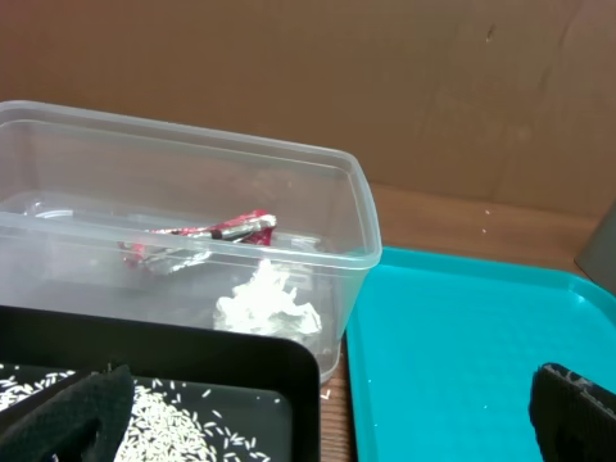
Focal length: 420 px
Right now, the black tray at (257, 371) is nineteen centimetres from the gripper tips.
